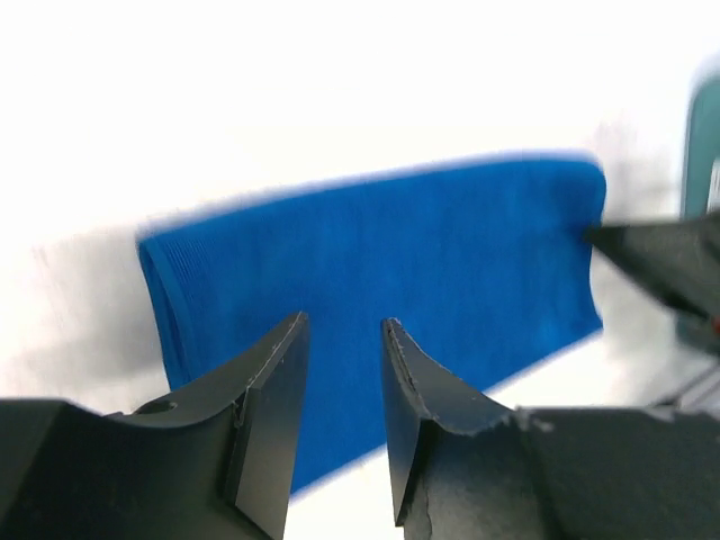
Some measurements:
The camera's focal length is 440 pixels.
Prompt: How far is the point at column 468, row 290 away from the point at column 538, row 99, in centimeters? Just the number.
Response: 15.5

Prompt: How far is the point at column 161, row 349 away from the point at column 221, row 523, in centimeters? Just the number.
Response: 13.6

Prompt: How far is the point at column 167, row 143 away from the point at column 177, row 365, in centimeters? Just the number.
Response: 9.4

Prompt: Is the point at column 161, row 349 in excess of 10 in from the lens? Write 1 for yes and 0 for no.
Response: 0

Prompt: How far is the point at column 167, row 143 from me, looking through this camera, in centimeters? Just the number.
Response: 18.6

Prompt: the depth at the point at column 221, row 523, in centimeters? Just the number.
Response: 6.7

